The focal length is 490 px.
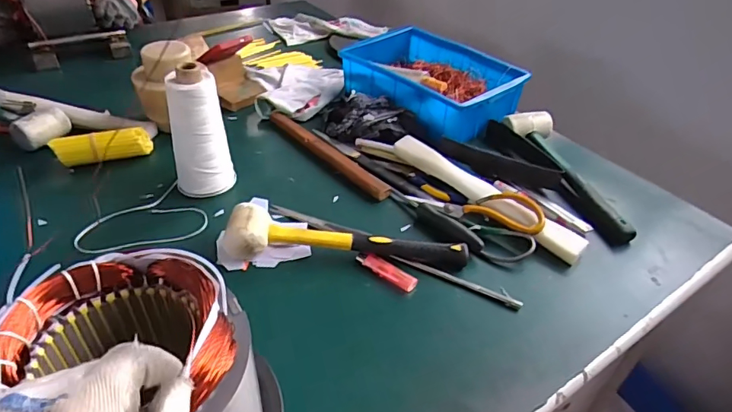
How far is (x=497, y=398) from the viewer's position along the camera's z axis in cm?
46.2

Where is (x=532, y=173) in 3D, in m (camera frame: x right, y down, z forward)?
(0.259, -0.050, 0.761)

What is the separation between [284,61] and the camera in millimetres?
1025

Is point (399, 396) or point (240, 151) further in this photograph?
point (240, 151)

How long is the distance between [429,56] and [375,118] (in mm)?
303

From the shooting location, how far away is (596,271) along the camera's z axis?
2.037 ft

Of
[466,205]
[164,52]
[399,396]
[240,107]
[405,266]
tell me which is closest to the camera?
[399,396]

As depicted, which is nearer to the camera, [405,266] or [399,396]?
[399,396]

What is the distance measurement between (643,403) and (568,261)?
938 mm

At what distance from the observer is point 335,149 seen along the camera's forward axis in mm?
767

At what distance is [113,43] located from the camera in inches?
40.82

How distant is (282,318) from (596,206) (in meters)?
0.45

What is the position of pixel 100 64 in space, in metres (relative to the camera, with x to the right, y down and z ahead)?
(-0.553, -0.294, 1.015)

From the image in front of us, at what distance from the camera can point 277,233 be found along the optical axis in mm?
585

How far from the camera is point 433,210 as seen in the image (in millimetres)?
651

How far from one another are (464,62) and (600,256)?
465 millimetres

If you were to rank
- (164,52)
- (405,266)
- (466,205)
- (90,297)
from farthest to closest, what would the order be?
(164,52)
(466,205)
(405,266)
(90,297)

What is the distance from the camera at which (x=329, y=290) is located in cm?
56.5

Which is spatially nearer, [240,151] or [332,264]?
[332,264]

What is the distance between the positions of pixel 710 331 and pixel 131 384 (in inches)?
57.00

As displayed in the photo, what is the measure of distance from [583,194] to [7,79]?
1.05 metres

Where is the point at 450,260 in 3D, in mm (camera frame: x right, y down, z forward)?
(101, 65, 584)

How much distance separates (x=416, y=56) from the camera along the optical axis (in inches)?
39.89
